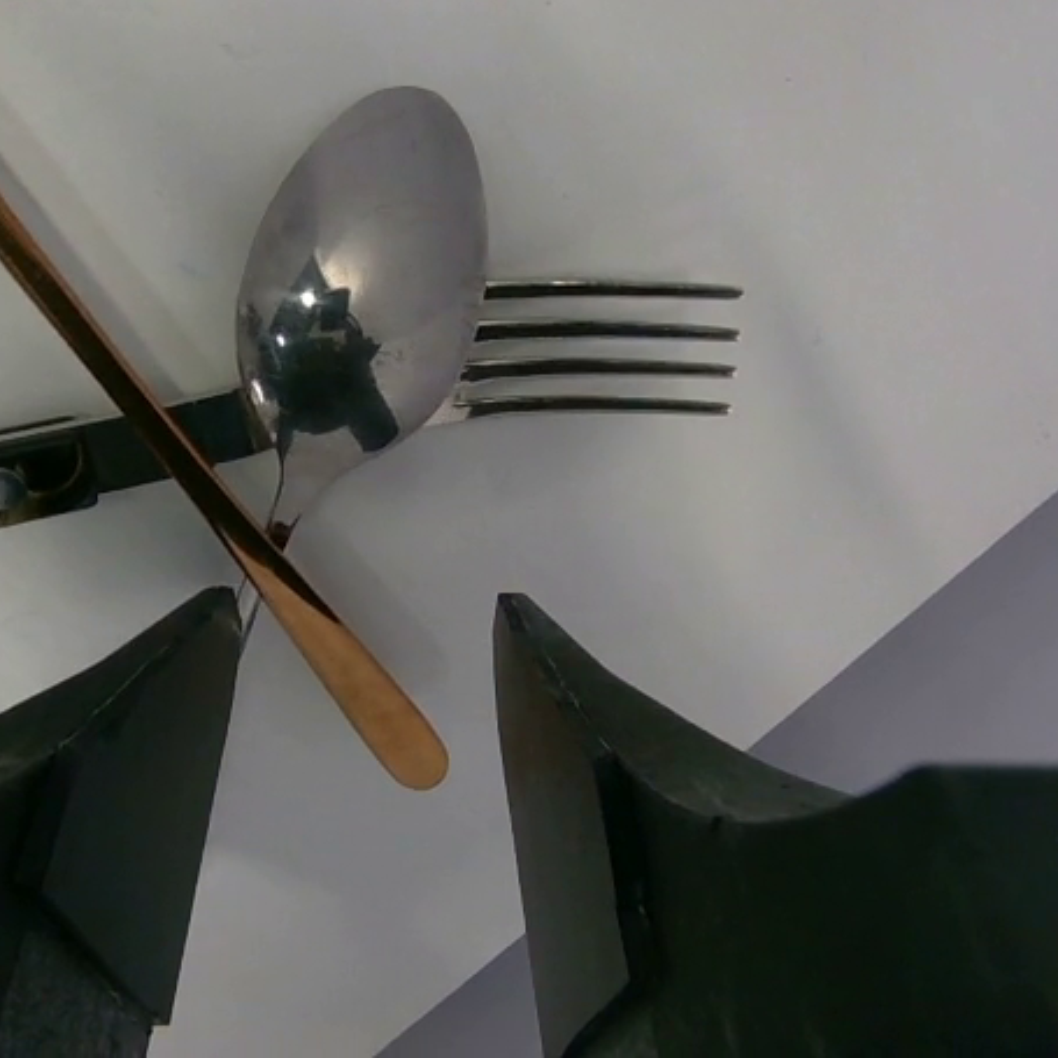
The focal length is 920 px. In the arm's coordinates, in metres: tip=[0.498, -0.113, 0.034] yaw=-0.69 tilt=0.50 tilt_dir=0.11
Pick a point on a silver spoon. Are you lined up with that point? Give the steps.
Silver spoon: pixel (363, 277)
Going straight down, the gripper lands at: (332, 556)
Offset right in the image ≈ 0.002 m
Offset up in the image ≈ 0.055 m
Image right, in the arm's axes = (cos(yaw), sin(yaw)) = (cos(-0.69), sin(-0.69)) = (0.771, -0.637)
Image up, in the arm's axes = (-sin(yaw), cos(yaw)) = (0.637, 0.771)
Move = offset right · image right + offset up · image up = 0.002 · (0.771, -0.637) + 0.055 · (0.637, 0.771) = (0.037, 0.041) m
Goal = tip + move = (0.498, -0.113) + (0.037, 0.041) = (0.535, -0.072) m
Length of the move = √(0.037² + 0.041²) = 0.055 m
Lined up (within 0.02 m)? 0.055 ≥ 0.02, so no
